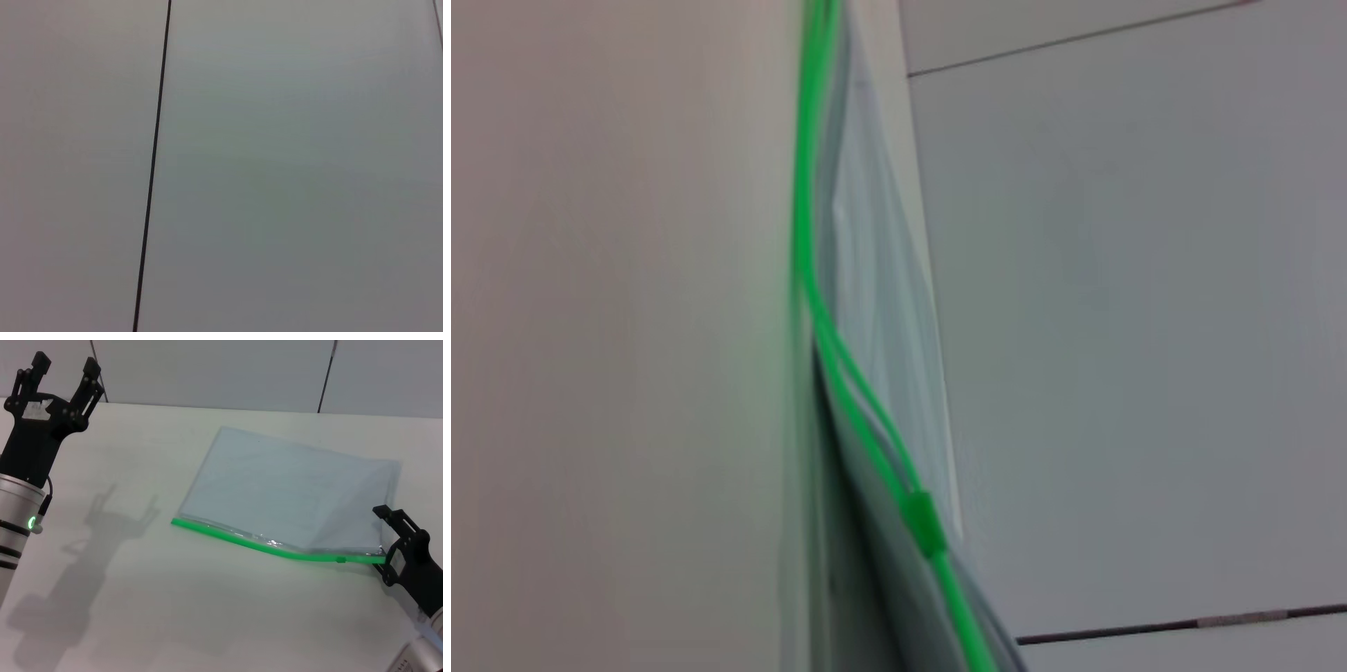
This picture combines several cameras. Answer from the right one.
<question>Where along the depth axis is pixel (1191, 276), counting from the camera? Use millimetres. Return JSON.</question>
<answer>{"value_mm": 494}</answer>
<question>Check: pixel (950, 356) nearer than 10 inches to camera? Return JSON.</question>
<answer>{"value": false}</answer>
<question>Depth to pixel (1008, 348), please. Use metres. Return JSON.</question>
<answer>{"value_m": 0.493}</answer>
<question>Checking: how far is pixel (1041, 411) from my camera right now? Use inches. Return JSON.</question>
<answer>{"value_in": 18.8}</answer>
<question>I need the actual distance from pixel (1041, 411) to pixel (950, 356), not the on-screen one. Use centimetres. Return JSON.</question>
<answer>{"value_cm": 6.2}</answer>
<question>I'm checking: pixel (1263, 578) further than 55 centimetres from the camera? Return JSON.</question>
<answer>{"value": false}</answer>
